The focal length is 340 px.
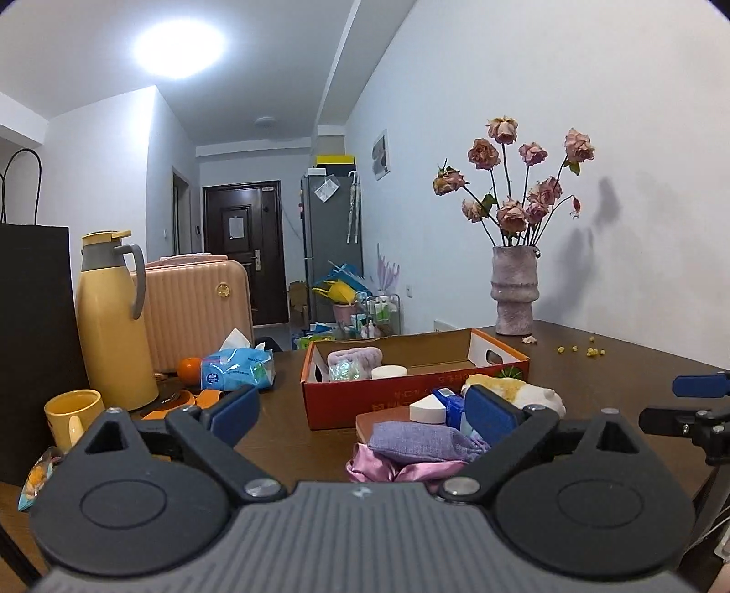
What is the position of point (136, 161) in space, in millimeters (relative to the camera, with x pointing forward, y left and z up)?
(2290, 1980, 1241)

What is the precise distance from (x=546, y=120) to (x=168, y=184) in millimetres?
3463

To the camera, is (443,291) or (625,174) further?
(443,291)

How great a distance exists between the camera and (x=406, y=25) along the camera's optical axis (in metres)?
1.67

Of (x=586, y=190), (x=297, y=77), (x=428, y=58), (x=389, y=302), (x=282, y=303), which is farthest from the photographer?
(x=282, y=303)

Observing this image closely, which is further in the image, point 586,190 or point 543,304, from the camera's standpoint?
point 543,304

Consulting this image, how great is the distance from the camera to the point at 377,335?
8.006 feet

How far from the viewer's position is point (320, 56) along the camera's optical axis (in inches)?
93.08

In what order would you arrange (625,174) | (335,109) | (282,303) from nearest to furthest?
(625,174)
(335,109)
(282,303)

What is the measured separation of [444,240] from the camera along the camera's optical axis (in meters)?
1.70

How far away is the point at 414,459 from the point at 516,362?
255 millimetres

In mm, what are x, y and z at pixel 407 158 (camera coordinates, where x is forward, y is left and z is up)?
(2023, -279, 932)

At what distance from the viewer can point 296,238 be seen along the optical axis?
4873mm

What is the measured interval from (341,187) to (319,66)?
1243 mm

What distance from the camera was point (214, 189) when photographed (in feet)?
14.74

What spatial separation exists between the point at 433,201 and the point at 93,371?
170.6cm

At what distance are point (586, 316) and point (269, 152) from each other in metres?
4.82

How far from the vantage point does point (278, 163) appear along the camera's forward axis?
183.04 inches

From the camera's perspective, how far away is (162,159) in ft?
9.00

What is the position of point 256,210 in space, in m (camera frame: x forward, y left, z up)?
(4.699, 1.569, 1.381)

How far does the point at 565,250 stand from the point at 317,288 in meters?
2.55

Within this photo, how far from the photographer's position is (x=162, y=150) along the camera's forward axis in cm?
271.2

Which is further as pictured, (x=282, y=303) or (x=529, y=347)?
(x=282, y=303)
